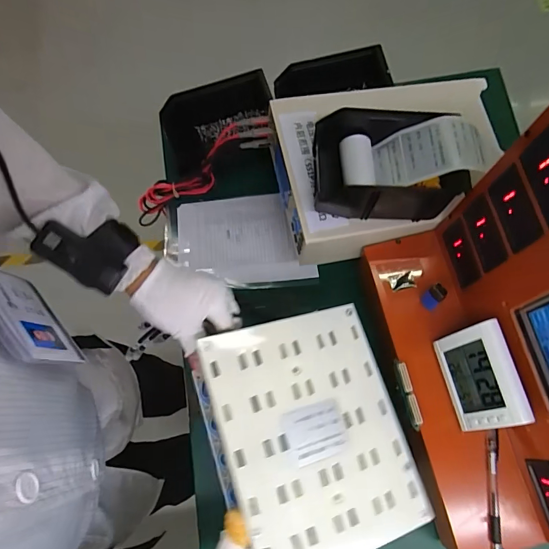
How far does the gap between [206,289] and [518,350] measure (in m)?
0.34

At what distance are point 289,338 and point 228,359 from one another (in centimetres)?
6.6

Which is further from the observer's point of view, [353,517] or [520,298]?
[520,298]

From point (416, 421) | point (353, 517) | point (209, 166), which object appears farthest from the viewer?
point (209, 166)

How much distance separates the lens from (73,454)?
0.32 metres

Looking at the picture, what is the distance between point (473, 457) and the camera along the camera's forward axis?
421mm

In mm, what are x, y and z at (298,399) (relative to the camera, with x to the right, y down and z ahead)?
(25, 125, 375)

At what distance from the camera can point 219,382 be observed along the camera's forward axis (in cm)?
36.9

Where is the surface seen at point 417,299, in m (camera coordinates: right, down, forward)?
(0.186, 0.035, 0.493)

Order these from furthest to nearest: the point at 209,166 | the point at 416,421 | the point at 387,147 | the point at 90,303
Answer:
the point at 90,303 → the point at 209,166 → the point at 387,147 → the point at 416,421

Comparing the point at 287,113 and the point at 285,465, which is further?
the point at 287,113

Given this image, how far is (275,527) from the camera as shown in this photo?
0.32m

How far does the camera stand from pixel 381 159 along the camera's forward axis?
1.698 ft

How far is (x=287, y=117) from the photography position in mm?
556

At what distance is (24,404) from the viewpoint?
0.29m

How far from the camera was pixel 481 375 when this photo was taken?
40.6cm

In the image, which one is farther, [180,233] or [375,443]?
[180,233]

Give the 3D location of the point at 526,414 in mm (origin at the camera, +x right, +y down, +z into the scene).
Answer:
(254, 141, 360)

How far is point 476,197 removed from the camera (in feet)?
1.47

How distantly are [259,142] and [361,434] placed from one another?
1.372ft

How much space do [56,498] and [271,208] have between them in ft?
1.58

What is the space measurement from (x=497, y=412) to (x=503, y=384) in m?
0.03

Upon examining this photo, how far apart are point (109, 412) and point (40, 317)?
0.23 m
